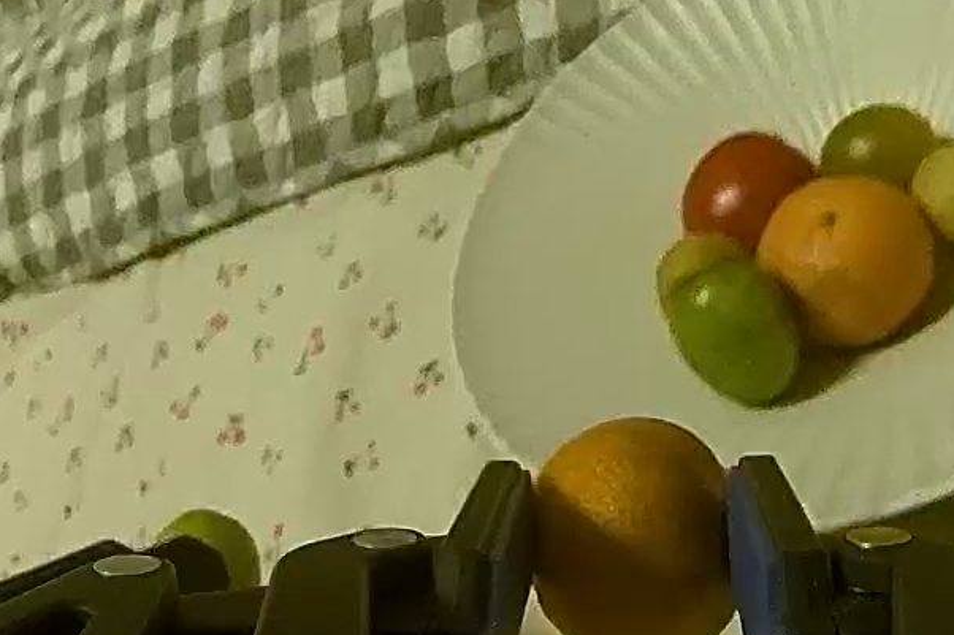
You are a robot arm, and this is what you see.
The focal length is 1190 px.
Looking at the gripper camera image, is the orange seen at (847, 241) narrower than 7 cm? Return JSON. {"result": true}
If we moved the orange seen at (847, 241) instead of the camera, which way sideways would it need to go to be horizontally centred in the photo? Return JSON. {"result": "left"}
